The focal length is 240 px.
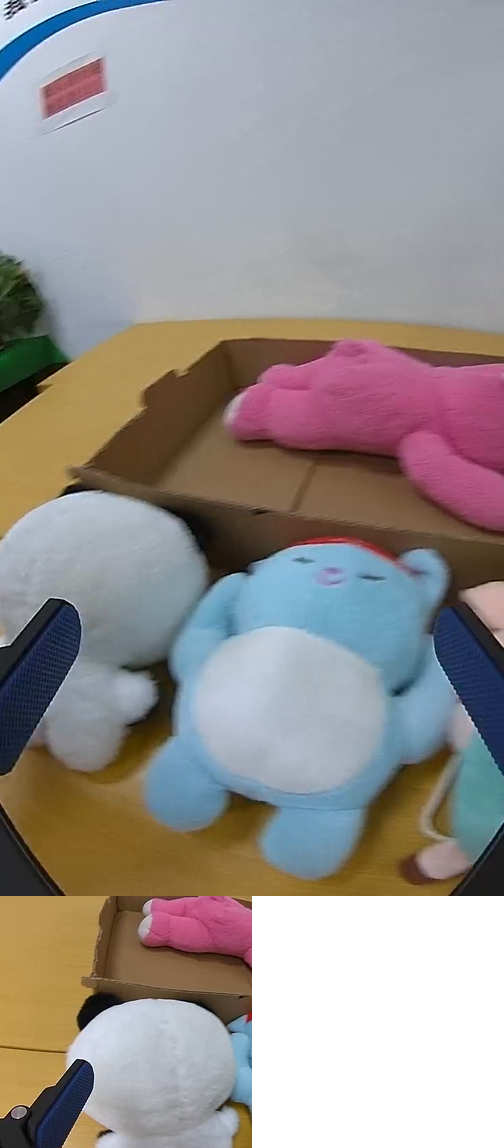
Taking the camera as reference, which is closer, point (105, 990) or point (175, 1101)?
point (175, 1101)

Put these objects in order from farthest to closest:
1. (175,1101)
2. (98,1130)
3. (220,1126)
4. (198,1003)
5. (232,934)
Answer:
(232,934) → (198,1003) → (98,1130) → (220,1126) → (175,1101)

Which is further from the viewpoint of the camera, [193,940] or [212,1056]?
[193,940]

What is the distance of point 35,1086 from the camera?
0.911ft

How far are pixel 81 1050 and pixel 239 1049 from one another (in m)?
0.179

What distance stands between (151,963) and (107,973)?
0.274ft

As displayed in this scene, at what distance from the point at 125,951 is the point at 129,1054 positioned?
11.68 inches

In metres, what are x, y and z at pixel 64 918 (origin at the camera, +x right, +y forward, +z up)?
(-0.155, 0.516, 0.230)

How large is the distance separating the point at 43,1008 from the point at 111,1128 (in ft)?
0.720

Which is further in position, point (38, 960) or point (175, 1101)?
point (38, 960)

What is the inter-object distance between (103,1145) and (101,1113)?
0.046 meters

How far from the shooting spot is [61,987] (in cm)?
38.1

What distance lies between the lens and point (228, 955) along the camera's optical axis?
0.459 meters

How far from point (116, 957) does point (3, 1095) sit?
0.295 metres

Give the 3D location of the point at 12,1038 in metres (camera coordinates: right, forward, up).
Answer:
(-0.164, 0.316, -0.026)

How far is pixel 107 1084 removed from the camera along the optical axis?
0.595ft

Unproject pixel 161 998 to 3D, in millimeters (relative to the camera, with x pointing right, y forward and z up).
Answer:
(40, 270, 27)

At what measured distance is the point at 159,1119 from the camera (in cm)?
17.5

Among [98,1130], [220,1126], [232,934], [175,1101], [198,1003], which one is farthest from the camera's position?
[232,934]

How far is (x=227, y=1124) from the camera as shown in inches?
8.38

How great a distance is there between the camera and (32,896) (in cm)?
58.3

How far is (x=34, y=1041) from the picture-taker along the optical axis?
1.039 ft

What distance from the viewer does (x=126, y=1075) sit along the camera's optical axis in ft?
0.578
